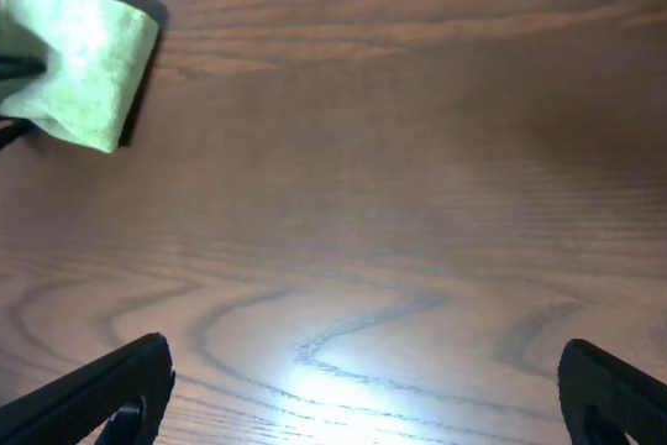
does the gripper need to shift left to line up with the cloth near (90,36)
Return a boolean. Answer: true
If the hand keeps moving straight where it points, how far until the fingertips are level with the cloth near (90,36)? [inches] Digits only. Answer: 12
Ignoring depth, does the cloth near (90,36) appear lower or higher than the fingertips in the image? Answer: higher
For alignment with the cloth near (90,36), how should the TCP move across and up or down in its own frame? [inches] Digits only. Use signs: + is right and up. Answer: -9, 3
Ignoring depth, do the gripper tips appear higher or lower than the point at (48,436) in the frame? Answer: higher
